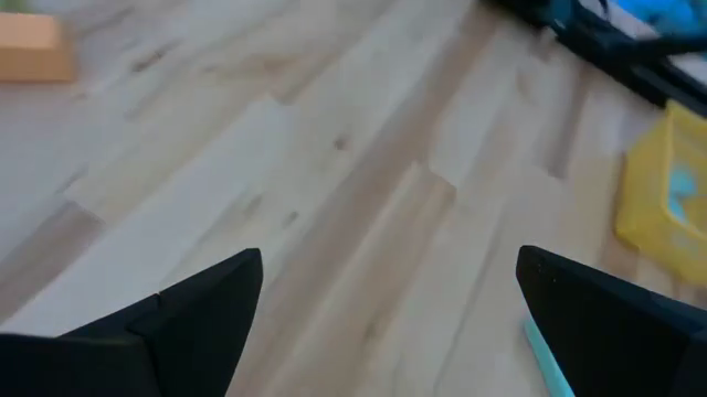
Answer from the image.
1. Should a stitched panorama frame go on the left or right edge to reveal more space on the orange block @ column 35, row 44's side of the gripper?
left
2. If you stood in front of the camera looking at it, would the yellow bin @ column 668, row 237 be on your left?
yes
